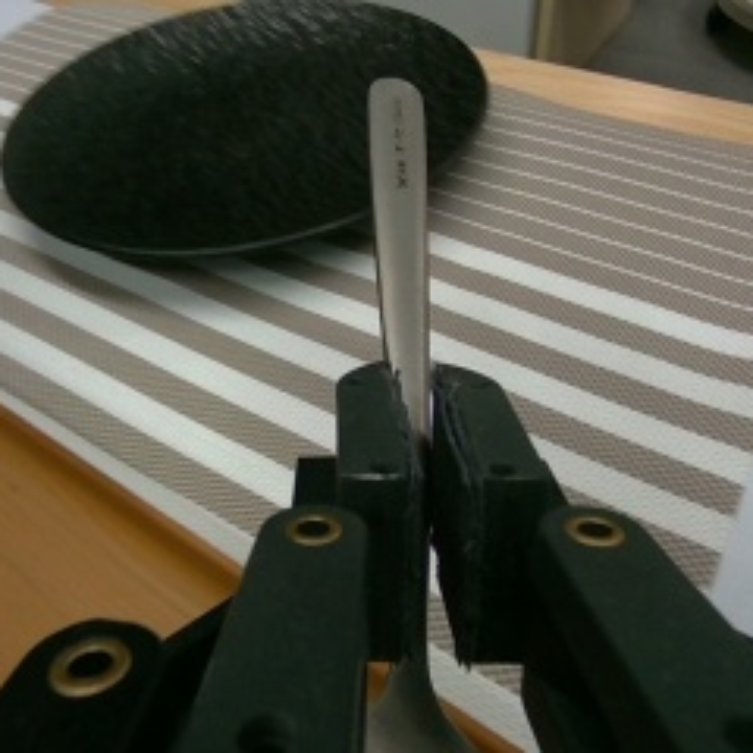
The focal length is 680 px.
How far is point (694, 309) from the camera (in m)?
0.224
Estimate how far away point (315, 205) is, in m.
0.253
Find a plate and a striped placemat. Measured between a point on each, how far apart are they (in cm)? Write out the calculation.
Plate: at (186, 145), depth ~ 30.0 cm
Striped placemat: at (629, 236), depth ~ 24.9 cm
Offset in the image plane ~ 18.1 cm
Depth offset = 30.0 - 24.9 = 5.1 cm
Straight-line distance = sqrt(offset in the image plane**2 + depth offset**2) = sqrt(18.1**2 + 5.1**2) = 18.8 cm
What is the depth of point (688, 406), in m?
0.199
